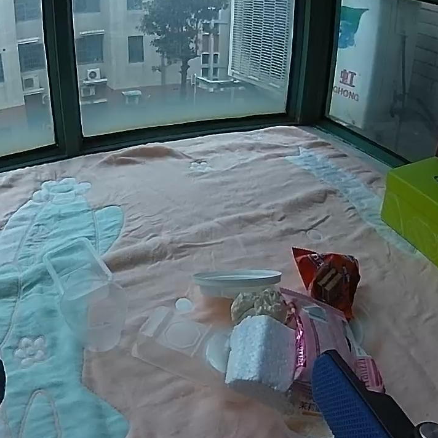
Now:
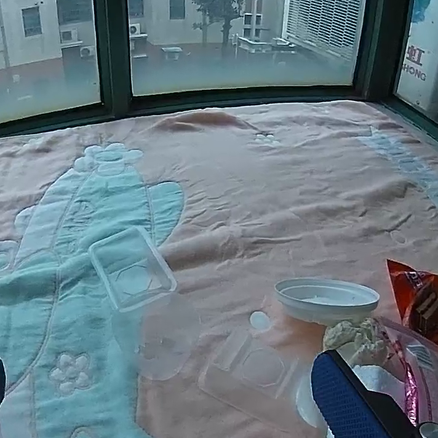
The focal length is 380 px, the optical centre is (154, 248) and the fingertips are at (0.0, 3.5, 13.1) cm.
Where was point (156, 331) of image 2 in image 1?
[99, 316]
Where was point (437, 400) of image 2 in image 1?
[326, 342]
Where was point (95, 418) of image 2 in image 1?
[50, 382]
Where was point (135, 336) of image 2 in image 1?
[82, 321]
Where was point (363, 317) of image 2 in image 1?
[264, 288]
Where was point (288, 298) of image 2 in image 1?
[200, 279]
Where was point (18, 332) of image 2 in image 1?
out of view
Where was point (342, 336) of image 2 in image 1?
[244, 303]
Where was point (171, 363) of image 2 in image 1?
[110, 339]
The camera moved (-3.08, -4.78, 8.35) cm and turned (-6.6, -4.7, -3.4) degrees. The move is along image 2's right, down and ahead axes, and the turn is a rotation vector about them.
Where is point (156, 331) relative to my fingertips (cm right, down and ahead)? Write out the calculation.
Match in image 1: (99, 316)
Lens distortion: small
With the camera's turn undone = (99, 316) rotated by (6.6, 4.7, 3.4) degrees = (128, 269)
Shift in y = 269 - 331 = -62 px
Pixels from centre = 269 - 248 = 21 px
Depth = (focal length * move down - pixels from centre * move ahead) / shift = (380 * (-4.78) - 21 * 8.35) / (-62) = (-1816.4 - 175.35) / (-62) = -1991.75 / (-62) = 32.1 cm
Right of the camera = (x - centre x) * depth / focal length = (156 - 154) * 32.1 / 380 = 0.2 cm
Down from the camera = (y - centre y) * depth / focal length = (331 - 248) * 32.1 / 380 = 7.0 cm
From the fingertips = (right, down, depth) - fingertips = (0.2, 7.0, 32.1) - (0.0, 3.5, 13.1) = (0.2, 3.5, 19.0) cm
Between the fingers? no
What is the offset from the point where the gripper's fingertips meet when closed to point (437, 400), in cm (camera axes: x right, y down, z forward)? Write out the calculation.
Match in image 1: (326, 342)
Lens distortion: too large to triangulate
Depth by eye ~ 18.2 cm
Right of the camera ~ 18.5 cm
Down from the camera ~ 10.0 cm
From the fingertips = (right, down, depth) - fingertips = (18.5, 10.0, 18.2) - (0.0, 3.5, 13.1) = (18.5, 6.5, 5.1) cm
Between the fingers? no
